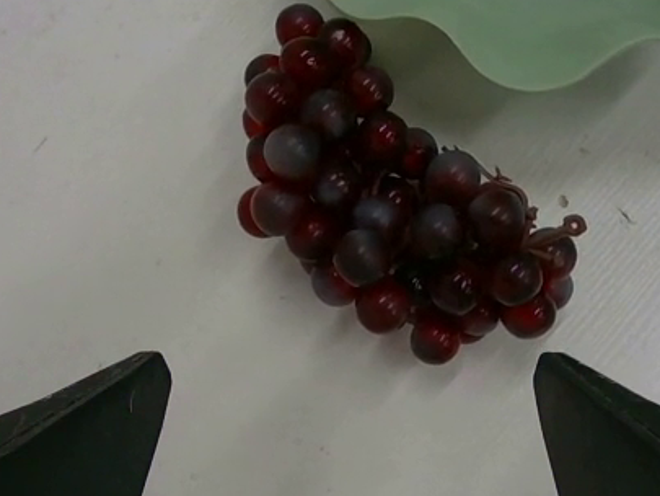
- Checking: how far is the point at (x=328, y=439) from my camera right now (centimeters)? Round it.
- About 27 cm
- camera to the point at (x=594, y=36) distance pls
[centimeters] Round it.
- About 24 cm
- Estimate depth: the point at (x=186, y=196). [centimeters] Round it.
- About 31 cm
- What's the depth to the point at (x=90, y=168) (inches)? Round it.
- About 13 in
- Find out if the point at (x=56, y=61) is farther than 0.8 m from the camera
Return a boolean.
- False
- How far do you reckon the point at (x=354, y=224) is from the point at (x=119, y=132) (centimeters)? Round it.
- About 15 cm
